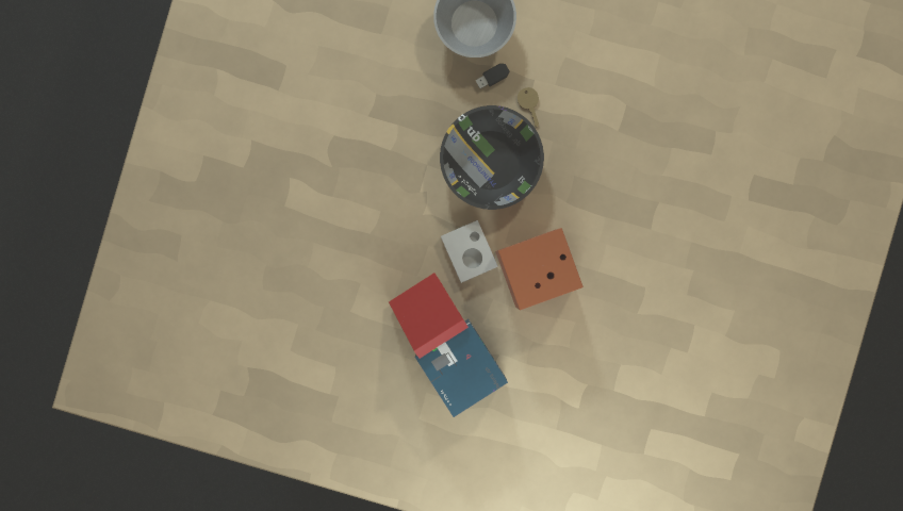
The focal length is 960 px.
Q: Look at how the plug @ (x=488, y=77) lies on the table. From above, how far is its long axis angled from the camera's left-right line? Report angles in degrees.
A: 30
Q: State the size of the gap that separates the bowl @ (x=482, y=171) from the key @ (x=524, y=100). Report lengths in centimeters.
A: 1.9
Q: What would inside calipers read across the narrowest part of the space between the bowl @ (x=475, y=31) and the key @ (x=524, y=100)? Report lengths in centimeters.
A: 6.1
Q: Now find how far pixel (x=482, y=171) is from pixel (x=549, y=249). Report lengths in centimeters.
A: 14.3
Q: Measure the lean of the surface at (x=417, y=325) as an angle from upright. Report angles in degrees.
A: 42
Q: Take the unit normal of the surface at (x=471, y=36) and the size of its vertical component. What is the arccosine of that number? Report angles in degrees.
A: 0
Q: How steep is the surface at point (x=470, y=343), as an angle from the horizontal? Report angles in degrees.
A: 0
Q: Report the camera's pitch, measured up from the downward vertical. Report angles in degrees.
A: 0
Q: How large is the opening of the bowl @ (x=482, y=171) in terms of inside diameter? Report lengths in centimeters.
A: 11.8
